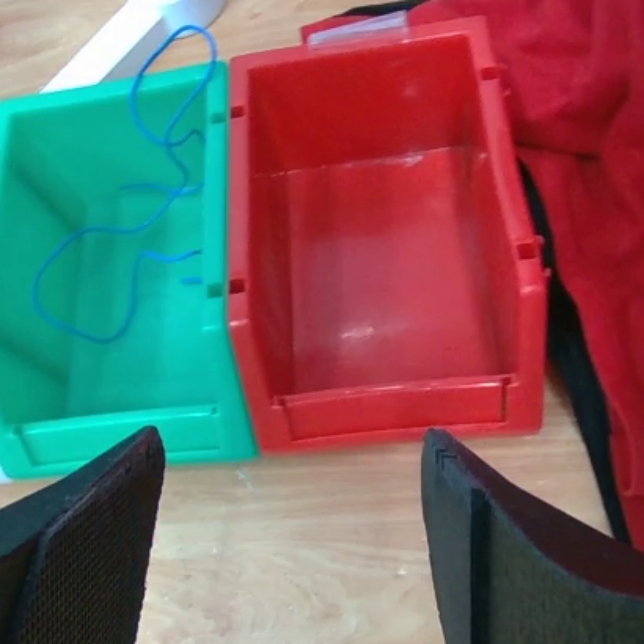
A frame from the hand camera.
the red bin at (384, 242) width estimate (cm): 11.9
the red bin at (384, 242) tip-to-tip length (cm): 18.1
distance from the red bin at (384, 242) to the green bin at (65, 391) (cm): 18.4
